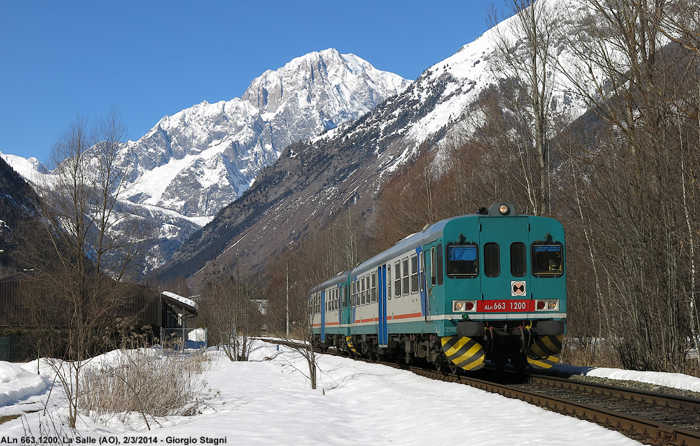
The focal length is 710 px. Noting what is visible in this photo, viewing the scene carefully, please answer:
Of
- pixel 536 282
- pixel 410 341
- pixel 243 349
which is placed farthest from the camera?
pixel 243 349

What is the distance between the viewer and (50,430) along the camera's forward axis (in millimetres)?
9734

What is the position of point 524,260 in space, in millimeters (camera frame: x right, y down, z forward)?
(3757, 814, 15164)

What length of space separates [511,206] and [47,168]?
3306 centimetres

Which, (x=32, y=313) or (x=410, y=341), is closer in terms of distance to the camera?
(x=410, y=341)

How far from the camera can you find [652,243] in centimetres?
1598

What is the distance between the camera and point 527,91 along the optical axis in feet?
89.4

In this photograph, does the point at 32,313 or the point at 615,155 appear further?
the point at 32,313

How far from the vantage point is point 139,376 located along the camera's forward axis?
492 inches

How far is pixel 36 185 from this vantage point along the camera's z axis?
37188 mm

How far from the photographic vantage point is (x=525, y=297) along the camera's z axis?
14.9 m

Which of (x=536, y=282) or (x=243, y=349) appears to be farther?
(x=243, y=349)

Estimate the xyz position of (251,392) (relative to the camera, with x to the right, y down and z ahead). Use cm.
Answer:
(-221, 380, 1588)

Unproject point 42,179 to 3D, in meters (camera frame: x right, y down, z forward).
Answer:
(-16.63, -2.36, 38.09)

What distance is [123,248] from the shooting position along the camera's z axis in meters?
38.0

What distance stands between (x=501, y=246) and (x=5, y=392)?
515 inches

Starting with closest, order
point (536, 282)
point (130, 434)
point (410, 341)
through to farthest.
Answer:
1. point (130, 434)
2. point (536, 282)
3. point (410, 341)

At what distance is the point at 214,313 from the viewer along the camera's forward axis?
124 ft

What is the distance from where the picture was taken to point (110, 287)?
120 ft

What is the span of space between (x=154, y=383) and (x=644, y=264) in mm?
10939

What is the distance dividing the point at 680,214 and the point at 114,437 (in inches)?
515

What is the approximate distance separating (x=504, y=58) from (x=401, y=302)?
13324 millimetres

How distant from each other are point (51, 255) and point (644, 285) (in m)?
31.2
